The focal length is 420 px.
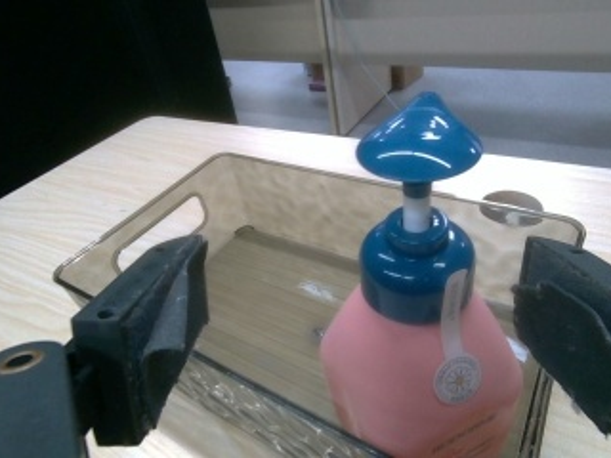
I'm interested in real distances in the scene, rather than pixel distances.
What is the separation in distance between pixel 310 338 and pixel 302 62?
170.8 centimetres

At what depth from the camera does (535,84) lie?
201.9cm

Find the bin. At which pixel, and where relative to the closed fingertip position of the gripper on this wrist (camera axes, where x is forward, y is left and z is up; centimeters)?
(157,201), offset (18.6, 11.8, 2.6)

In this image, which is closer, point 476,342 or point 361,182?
point 476,342

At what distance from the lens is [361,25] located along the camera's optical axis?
1.57 meters

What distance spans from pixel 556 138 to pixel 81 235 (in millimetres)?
1761

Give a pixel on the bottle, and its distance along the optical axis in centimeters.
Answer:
(413, 373), 13.3 centimeters

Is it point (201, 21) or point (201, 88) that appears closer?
point (201, 21)

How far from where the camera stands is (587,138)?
158.5 cm

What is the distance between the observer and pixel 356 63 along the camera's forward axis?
66.94 inches

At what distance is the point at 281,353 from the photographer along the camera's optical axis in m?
0.27

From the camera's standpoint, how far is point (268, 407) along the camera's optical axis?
0.572ft

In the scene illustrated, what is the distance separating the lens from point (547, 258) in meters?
0.09

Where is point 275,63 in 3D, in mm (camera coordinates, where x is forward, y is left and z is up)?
(2921, 204, 1161)

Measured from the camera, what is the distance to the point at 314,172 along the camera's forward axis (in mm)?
298

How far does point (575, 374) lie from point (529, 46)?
5.164 ft

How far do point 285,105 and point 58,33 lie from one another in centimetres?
140.2

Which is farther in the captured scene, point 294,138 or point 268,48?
point 268,48

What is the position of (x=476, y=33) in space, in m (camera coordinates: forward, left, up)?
(1.400, -0.590, 0.675)
